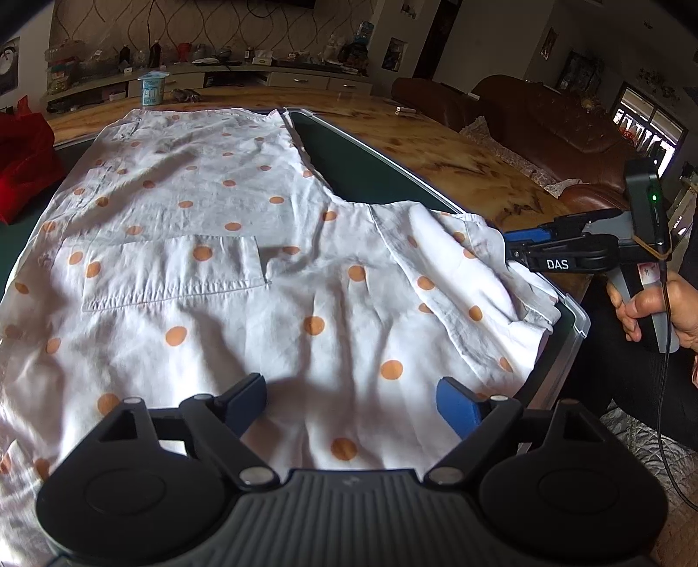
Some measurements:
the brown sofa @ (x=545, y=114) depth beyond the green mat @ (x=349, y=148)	1.060 meters
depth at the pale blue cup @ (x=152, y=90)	0.445 meters
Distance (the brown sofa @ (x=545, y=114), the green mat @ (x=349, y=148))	1.848 meters
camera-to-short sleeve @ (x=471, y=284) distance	0.254 meters
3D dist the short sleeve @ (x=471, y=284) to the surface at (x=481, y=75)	4.087 meters
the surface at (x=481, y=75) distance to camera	2.971 meters
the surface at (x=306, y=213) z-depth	0.266 meters
